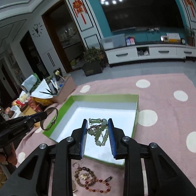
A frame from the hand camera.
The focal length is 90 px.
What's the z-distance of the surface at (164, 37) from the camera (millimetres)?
1202
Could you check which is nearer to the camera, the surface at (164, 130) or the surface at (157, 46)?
surface at (164, 130)
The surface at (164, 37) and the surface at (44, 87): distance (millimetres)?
2141
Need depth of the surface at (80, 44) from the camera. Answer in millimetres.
3430
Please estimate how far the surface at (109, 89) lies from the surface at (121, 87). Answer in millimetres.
63
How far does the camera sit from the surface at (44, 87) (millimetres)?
535
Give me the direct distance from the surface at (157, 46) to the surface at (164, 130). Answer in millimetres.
1674
